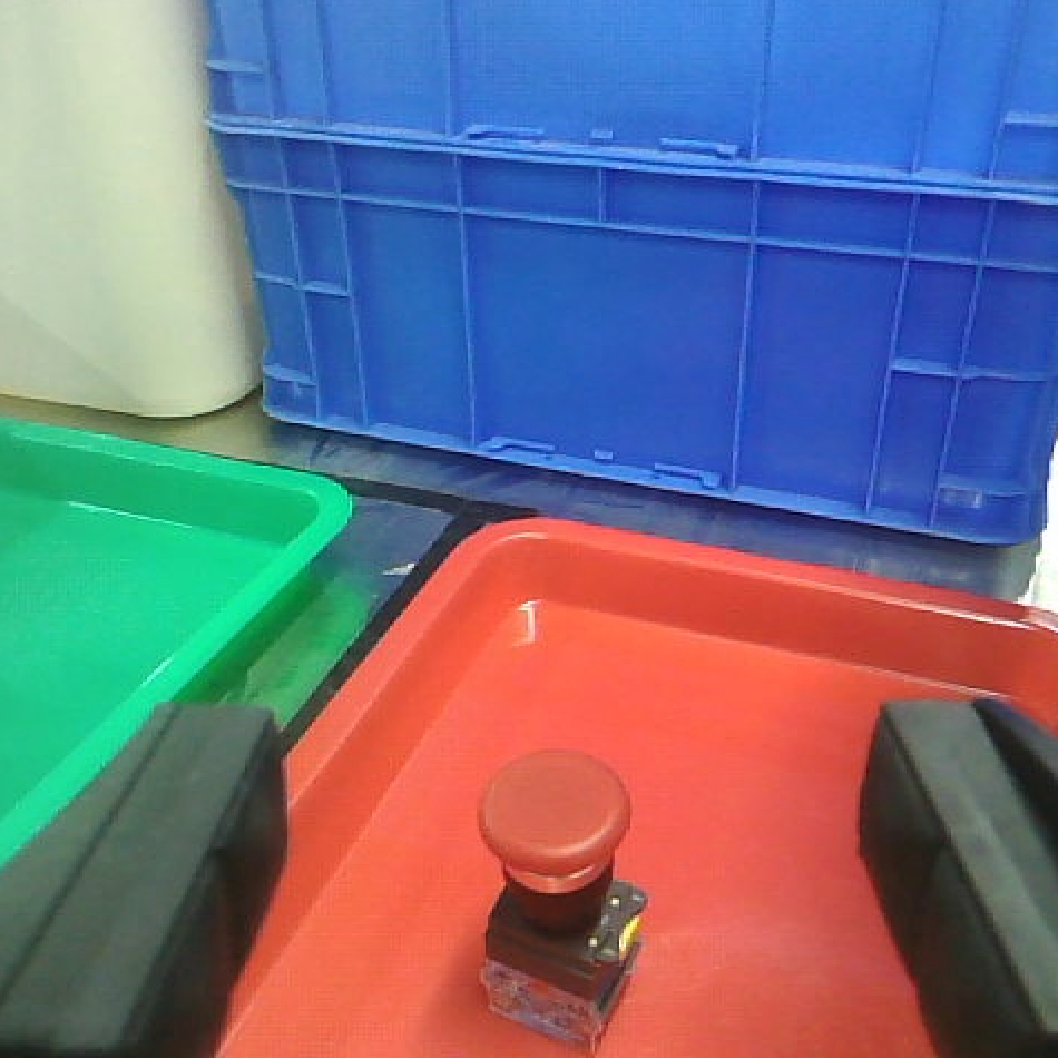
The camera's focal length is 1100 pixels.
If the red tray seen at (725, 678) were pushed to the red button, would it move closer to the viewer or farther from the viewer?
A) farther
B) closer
B)
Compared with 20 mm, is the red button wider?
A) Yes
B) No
A)
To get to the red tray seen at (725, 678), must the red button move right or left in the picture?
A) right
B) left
A)
